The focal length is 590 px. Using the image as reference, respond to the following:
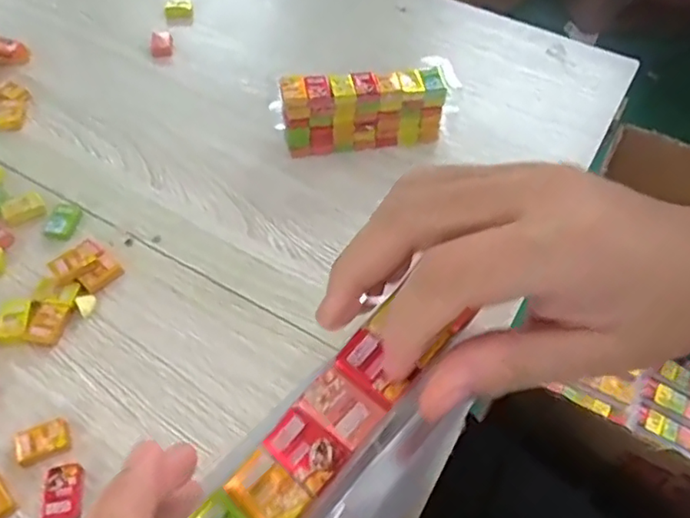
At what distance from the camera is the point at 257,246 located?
40.5 cm

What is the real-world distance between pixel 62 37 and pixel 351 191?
0.330m

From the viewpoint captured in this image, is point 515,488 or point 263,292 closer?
point 263,292

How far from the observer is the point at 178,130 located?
18.79 inches

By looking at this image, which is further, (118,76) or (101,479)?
(118,76)

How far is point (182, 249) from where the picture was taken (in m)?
0.401

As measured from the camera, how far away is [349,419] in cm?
18.8

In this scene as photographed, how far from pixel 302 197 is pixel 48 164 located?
19.5 cm

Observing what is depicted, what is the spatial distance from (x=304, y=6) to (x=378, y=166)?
23.6 cm

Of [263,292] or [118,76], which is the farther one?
[118,76]

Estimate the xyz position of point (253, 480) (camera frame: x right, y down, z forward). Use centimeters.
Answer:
(-2.8, 6.9, 18.3)

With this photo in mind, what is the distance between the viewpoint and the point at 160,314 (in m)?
0.369

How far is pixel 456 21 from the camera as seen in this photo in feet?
1.948

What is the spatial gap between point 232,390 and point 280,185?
0.549 ft

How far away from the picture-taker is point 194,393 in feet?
1.109

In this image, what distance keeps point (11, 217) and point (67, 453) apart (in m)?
0.180

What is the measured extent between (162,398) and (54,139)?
0.250 m

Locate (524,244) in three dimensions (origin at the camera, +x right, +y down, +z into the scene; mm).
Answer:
(50, -4, 162)

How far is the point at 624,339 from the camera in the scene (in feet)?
0.596

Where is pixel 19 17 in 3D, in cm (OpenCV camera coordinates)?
(-31.7, -23.6, 57.2)

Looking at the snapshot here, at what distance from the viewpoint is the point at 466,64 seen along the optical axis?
537 mm

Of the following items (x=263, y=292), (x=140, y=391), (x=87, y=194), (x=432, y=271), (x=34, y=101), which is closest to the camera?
(x=432, y=271)

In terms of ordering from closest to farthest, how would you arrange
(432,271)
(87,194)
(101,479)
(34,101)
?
(432,271) < (101,479) < (87,194) < (34,101)
